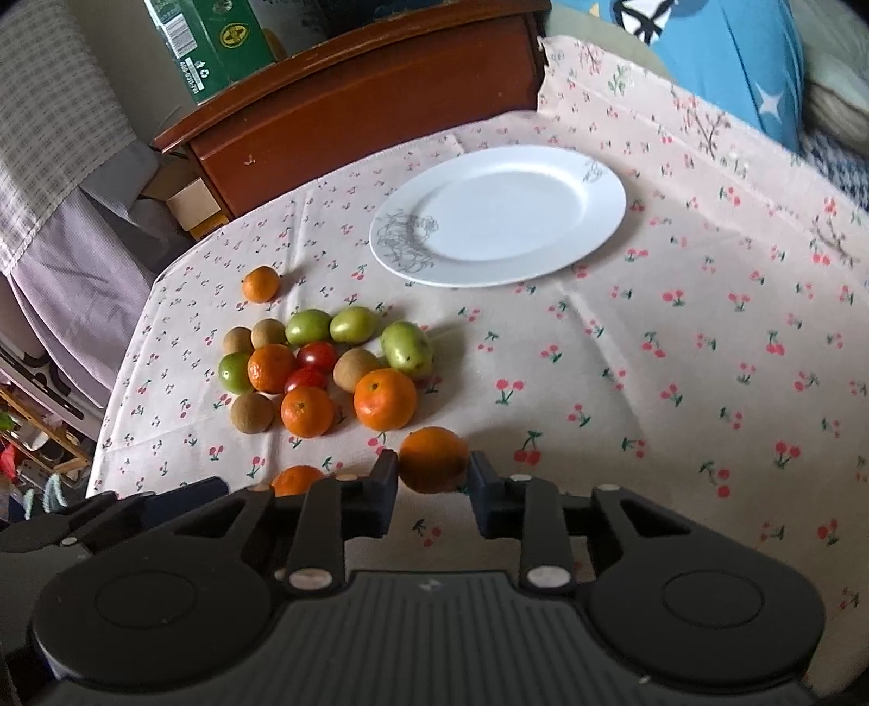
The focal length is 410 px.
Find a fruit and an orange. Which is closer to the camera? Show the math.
Fruit: at (433, 456), depth ~ 13.6 cm
Orange: at (384, 395), depth ~ 19.6 cm
Comparison: 13.6 < 19.6
Closer to the camera: fruit
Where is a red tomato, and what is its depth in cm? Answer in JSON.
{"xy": [318, 356], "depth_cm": 24.6}
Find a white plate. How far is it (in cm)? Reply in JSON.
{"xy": [493, 216], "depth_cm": 30.0}
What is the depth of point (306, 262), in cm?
34.6
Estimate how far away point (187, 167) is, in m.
0.680
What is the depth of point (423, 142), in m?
0.435
